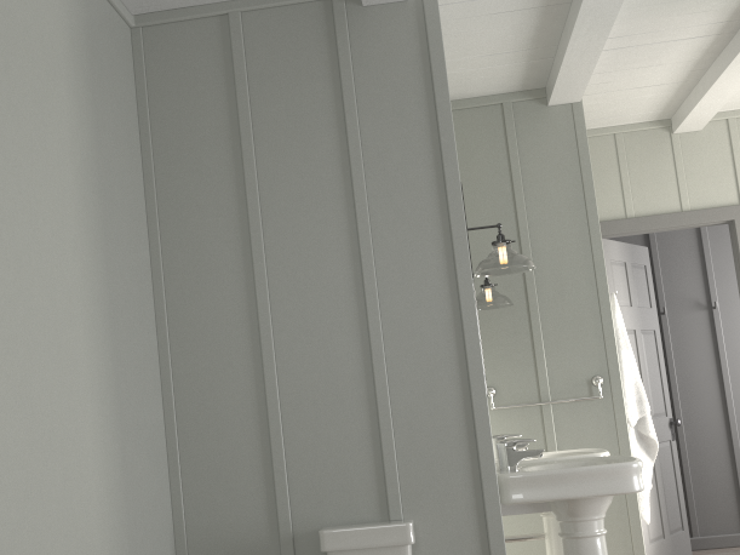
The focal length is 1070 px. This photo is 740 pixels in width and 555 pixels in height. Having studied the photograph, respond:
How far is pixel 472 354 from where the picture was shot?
3854 mm

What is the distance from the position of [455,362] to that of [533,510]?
73cm

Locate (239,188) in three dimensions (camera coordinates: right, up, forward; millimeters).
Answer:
(-492, 334, 4003)

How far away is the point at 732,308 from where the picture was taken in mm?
7854

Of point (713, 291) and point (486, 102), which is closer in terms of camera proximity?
point (486, 102)

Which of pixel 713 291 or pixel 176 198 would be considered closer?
pixel 176 198

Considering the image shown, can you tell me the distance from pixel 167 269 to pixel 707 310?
503 centimetres

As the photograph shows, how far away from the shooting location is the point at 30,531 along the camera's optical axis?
2555 millimetres

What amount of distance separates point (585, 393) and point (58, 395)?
334cm

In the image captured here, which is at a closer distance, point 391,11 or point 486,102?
point 391,11

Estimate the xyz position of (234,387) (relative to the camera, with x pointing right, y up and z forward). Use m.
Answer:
(-0.50, -0.40, 3.91)

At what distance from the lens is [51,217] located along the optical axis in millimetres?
2968

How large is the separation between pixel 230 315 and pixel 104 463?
922 millimetres

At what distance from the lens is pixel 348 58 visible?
158 inches

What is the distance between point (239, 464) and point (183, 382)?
367mm

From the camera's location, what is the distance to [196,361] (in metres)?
3.93

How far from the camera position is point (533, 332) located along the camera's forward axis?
18.4 feet

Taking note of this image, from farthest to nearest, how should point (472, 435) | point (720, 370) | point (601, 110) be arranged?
point (720, 370)
point (601, 110)
point (472, 435)

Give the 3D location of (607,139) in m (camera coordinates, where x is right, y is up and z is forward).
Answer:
(1.47, 0.85, 6.74)

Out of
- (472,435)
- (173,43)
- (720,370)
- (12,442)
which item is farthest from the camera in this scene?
(720,370)

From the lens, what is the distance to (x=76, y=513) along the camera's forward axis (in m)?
2.89

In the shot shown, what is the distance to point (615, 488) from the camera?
393cm

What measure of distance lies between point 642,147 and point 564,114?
1176 millimetres
